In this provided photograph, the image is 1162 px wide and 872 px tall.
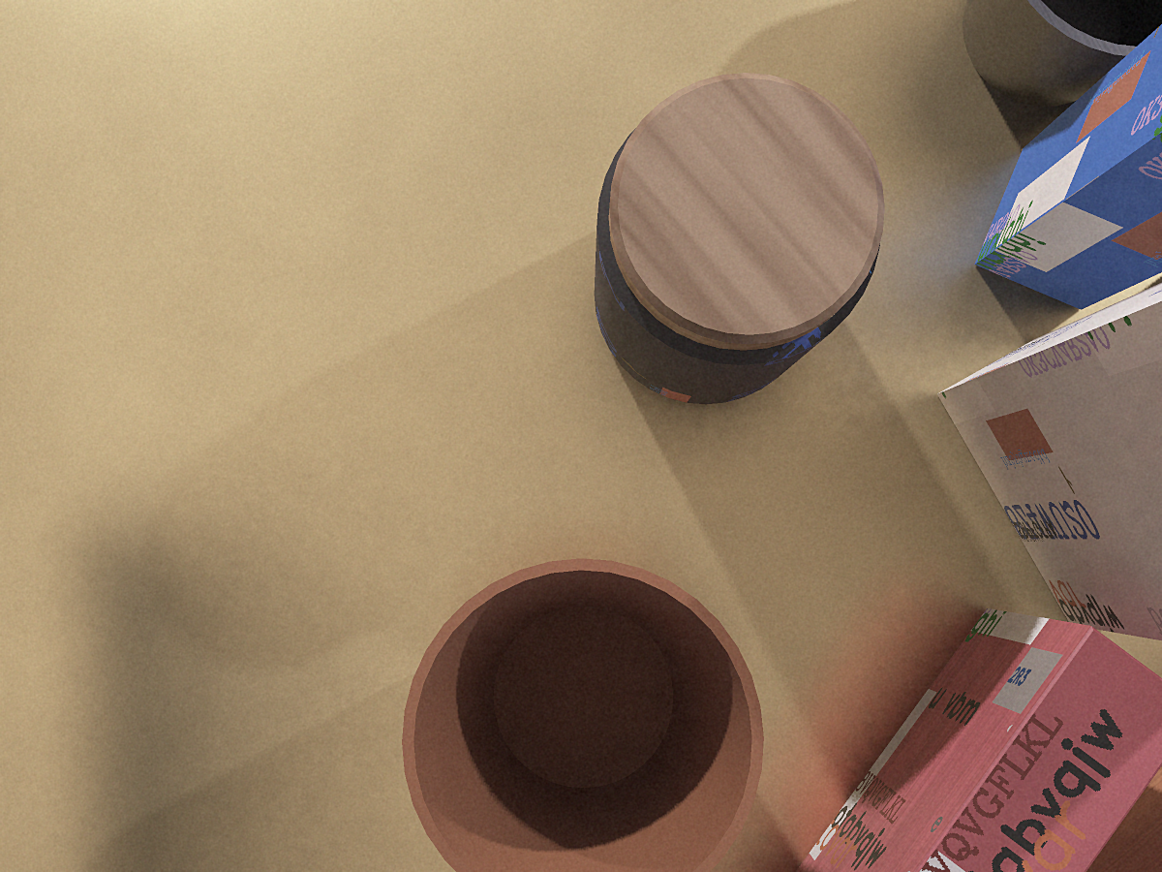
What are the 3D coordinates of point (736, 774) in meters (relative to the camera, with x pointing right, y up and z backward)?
(0.040, -0.088, -0.375)

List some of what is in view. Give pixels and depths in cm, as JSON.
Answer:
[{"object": "cup", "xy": [582, 727], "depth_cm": 46.6}]

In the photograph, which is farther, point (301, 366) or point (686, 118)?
point (301, 366)

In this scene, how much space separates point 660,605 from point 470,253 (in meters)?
0.15

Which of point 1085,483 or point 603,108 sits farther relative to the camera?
point 603,108

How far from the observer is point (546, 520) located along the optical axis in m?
0.47

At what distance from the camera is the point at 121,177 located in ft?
1.58

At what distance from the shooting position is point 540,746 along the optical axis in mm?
465

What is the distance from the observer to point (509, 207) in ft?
1.58

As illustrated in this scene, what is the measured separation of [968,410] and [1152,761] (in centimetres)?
12.5

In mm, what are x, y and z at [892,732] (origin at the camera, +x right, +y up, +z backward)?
(101, -96, -469)

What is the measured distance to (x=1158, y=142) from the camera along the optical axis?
1.082 ft

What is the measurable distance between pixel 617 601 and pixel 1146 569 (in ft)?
0.49

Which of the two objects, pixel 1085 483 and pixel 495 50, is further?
pixel 495 50

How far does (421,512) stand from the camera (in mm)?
475

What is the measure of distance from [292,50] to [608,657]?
228mm

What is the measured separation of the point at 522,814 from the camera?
423 mm

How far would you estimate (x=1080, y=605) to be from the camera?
0.45m
